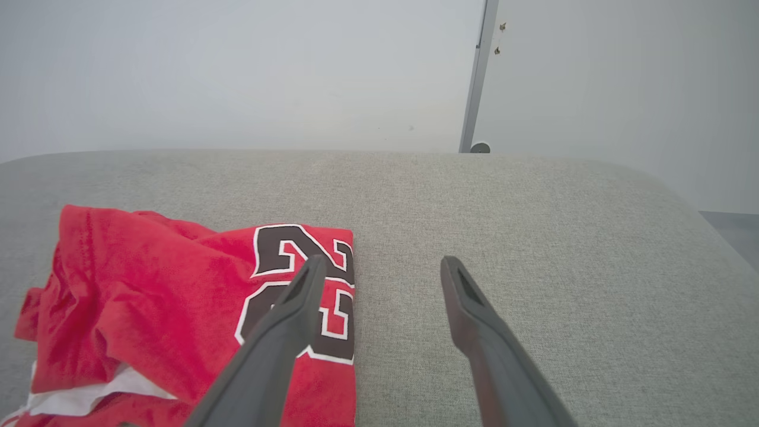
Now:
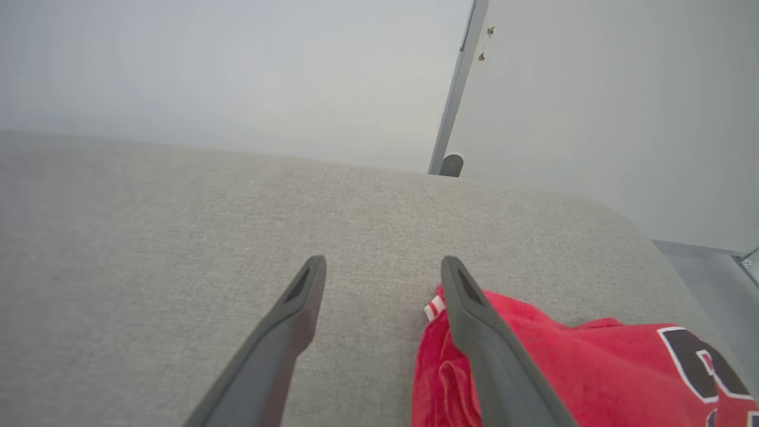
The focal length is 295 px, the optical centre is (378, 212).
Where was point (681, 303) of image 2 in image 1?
[698, 231]
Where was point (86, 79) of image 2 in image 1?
[169, 108]
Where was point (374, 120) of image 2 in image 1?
[406, 117]
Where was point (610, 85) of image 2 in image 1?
[622, 61]
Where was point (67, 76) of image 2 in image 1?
[154, 106]
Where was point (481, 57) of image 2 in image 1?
[497, 51]
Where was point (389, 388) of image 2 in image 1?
[440, 286]
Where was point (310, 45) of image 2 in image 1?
[348, 59]
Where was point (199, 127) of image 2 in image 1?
[259, 139]
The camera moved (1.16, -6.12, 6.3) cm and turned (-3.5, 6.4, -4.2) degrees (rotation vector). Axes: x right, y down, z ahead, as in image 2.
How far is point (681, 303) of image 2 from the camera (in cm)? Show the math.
Same point in image 1: (698, 231)
Lens distortion: too large to triangulate
Depth by eye: about 26.0 cm
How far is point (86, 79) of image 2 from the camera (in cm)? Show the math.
Same point in image 1: (169, 108)
Lens distortion: too large to triangulate
Depth by eye: about 47.4 cm
